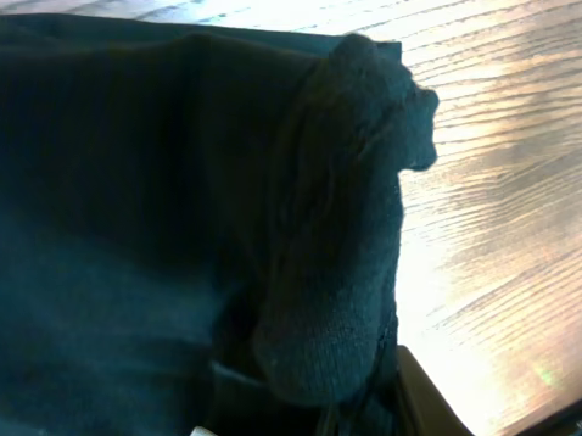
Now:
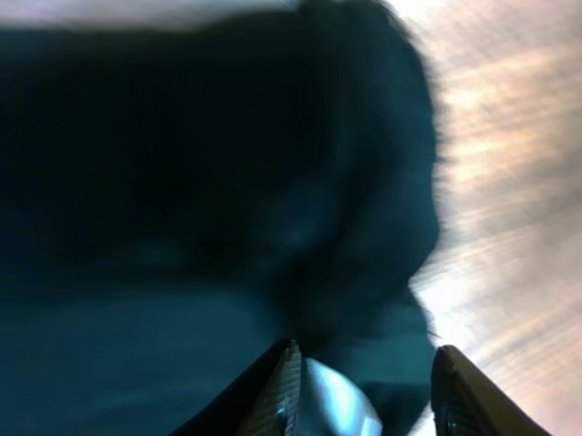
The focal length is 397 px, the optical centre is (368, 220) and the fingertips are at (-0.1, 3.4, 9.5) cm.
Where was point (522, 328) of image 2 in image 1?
[481, 291]
